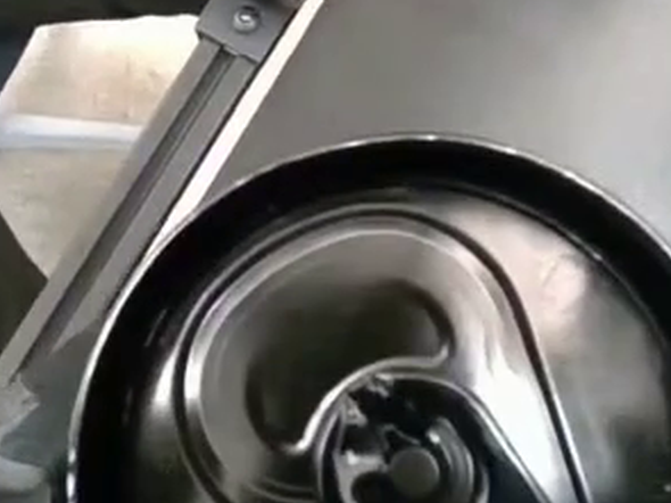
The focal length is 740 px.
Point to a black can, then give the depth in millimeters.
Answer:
[415, 385], 73 millimeters

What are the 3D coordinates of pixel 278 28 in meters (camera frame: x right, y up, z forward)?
(-0.017, 0.067, 0.217)

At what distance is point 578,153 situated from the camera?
229 millimetres

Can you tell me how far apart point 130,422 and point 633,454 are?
0.049 m

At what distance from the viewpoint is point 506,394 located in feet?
0.237

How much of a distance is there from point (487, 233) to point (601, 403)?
1.9 cm

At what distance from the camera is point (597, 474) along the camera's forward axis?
70 millimetres

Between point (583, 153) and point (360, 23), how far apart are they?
7.9cm

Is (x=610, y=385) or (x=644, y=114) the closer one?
(x=610, y=385)

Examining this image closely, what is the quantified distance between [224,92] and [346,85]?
3.9 cm

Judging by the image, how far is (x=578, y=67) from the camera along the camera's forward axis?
233 millimetres

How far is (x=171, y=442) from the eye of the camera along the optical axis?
0.243 feet

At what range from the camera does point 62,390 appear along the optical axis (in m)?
0.074

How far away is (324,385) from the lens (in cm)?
7.5

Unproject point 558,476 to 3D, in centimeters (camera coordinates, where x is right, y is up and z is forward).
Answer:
(2.0, -2.0, 7.0)

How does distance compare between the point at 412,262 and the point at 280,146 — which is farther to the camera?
the point at 280,146

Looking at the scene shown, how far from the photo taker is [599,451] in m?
0.071
